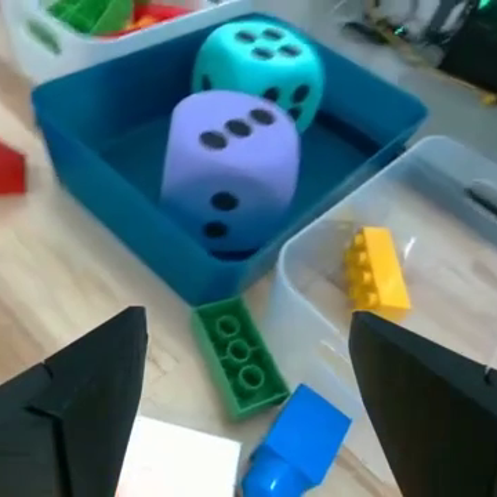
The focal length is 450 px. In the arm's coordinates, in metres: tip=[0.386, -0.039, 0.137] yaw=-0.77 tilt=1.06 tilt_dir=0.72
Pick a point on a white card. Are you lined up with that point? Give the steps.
White card: at (170, 463)
Spot straight below the gripper: (188, 469)
Gap right in the image: about -0.008 m
Gap up in the image: about 0.003 m
Image right, in the arm's axes = (cos(yaw), sin(yaw)) = (cos(-0.77), sin(-0.77)) = (0.718, -0.696)
Image up, in the arm's axes = (-sin(yaw), cos(yaw)) = (0.696, 0.718)
Move = gap right * image right + gap up * image up = -0.008 * (0.718, -0.696) + 0.003 * (0.696, 0.718) = (-0.004, 0.008) m
New position = tip + move = (0.386, -0.039) + (-0.004, 0.008) = (0.382, -0.031) m
Distance to move = sqrt((-0.004)^2 + 0.008^2) = 0.009 m
Lined up (within 0.02 m)? 0.009 < 0.02, so yes
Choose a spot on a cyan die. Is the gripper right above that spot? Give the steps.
Cyan die: at (261, 65)
Spot straight below the gripper: (188, 469)
Gap right in the image: about 0.037 m
Gap up in the image: about 0.256 m
Image right, in the arm's axes = (cos(yaw), sin(yaw)) = (cos(-0.77), sin(-0.77)) = (0.718, -0.696)
Image up, in the arm's axes = (-sin(yaw), cos(yaw)) = (0.696, 0.718)
Move = gap right * image right + gap up * image up = 0.037 * (0.718, -0.696) + 0.256 * (0.696, 0.718) = (0.205, 0.158) m
New position = tip + move = (0.386, -0.039) + (0.205, 0.158) = (0.591, 0.119) m
Distance to move = sqrt(0.205^2 + 0.158^2) = 0.259 m
Lined up (within 0.02 m)? 0.259 >= 0.02, so no
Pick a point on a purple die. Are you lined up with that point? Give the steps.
Purple die: at (227, 169)
Spot straight below the gripper: (188, 469)
Gap right in the image: about 0.010 m
Gap up in the image: about 0.143 m
Image right, in the arm's axes = (cos(yaw), sin(yaw)) = (cos(-0.77), sin(-0.77)) = (0.718, -0.696)
Image up, in the arm's axes = (-sin(yaw), cos(yaw)) = (0.696, 0.718)
Move = gap right * image right + gap up * image up = 0.010 * (0.718, -0.696) + 0.143 * (0.696, 0.718) = (0.107, 0.096) m
New position = tip + move = (0.386, -0.039) + (0.107, 0.096) = (0.493, 0.057) m
Distance to move = sqrt(0.107^2 + 0.096^2) = 0.144 m
Lined up (within 0.02 m)? 0.144 >= 0.02, so no
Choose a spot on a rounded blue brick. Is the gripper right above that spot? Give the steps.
Rounded blue brick: at (298, 438)
Spot straight below the gripper: (188, 469)
Gap right in the image: about 0.052 m
Gap up in the image: about 0.013 m
Image right, in the arm's axes = (cos(yaw), sin(yaw)) = (cos(-0.77), sin(-0.77)) = (0.718, -0.696)
Image up, in the arm's axes = (-sin(yaw), cos(yaw)) = (0.696, 0.718)
Move = gap right * image right + gap up * image up = 0.052 * (0.718, -0.696) + 0.013 * (0.696, 0.718) = (0.046, -0.027) m
New position = tip + move = (0.386, -0.039) + (0.046, -0.027) = (0.432, -0.066) m
Distance to move = sqrt(0.046^2 + (-0.027)^2) = 0.053 m
Lined up (within 0.02 m)? 0.053 >= 0.02, so no
